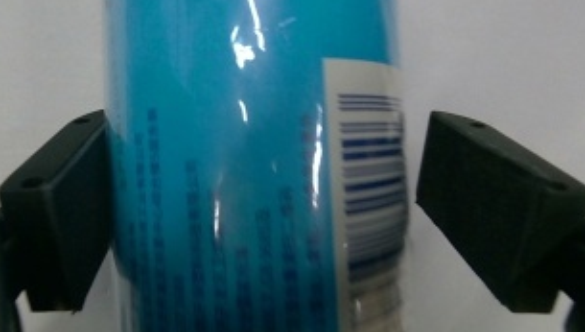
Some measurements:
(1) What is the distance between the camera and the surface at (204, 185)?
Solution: The depth is 7.1 cm.
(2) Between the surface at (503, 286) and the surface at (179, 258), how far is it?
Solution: Approximately 5.9 cm.
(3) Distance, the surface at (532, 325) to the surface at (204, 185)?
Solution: It's about 11.7 cm.
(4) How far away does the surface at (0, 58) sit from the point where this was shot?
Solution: About 10.5 cm.
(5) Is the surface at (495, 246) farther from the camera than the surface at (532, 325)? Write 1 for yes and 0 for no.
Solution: 0
